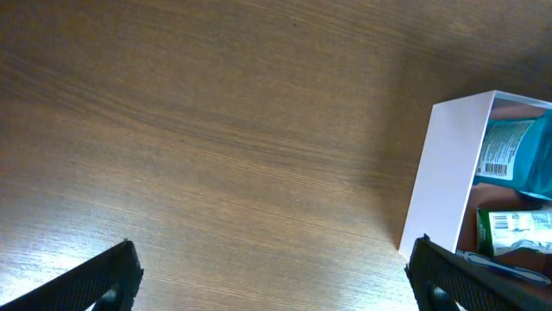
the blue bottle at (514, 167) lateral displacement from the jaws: right 215 millimeters
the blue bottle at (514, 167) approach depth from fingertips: 150 millimeters
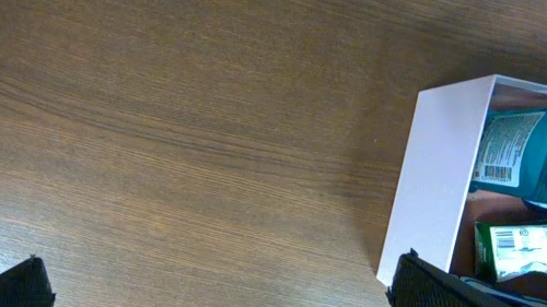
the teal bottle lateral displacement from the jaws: right 214 millimeters
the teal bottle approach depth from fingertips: 150 millimeters
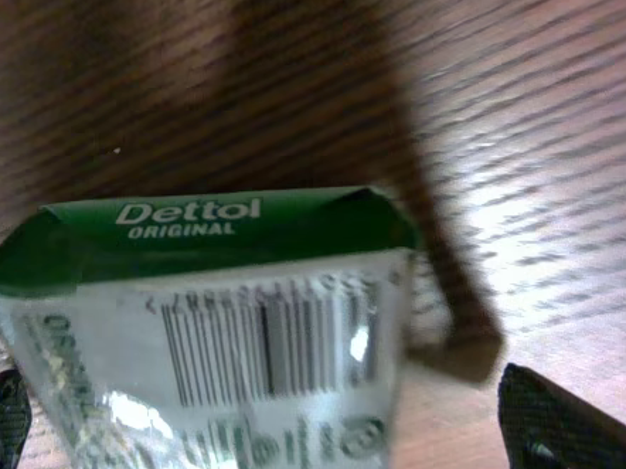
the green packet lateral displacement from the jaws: left 5 millimeters
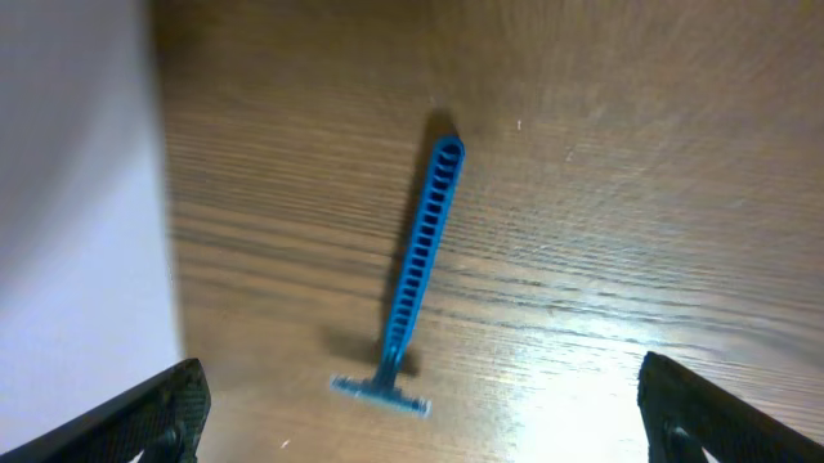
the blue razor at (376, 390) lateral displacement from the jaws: left 14 millimeters
